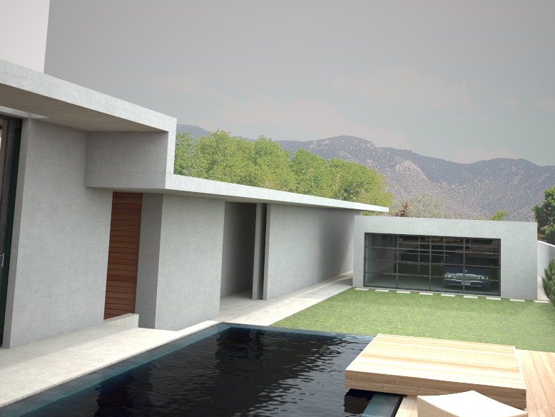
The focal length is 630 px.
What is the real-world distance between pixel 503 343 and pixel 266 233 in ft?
26.7

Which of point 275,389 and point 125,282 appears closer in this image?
point 275,389

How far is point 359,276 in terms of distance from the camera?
25.0m

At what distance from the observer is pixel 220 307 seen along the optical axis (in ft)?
59.0

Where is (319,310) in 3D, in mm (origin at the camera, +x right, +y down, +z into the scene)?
(1214, 2867, 18284)

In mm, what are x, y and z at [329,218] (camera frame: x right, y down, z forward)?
(2290, 409, 27605)

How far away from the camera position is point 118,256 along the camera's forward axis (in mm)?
13769

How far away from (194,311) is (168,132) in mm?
5983

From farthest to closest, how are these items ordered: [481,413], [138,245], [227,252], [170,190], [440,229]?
[440,229]
[227,252]
[138,245]
[170,190]
[481,413]

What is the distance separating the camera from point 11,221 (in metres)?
9.38

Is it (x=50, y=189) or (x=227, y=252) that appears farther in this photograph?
(x=227, y=252)

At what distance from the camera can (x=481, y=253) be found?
77.9 feet

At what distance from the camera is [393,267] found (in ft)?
81.2

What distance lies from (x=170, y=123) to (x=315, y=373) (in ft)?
14.8

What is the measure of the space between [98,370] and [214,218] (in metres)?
7.80

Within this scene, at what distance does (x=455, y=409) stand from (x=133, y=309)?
29.2 feet

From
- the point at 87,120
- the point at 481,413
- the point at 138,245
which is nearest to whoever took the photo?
the point at 481,413

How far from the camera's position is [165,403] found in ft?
22.7

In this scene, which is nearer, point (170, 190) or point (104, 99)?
point (104, 99)

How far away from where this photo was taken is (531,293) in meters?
23.0

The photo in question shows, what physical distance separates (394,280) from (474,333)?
9.45 meters

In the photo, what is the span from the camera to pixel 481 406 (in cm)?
620

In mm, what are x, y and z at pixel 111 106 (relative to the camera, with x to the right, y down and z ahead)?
(-2257, -1384, 8561)
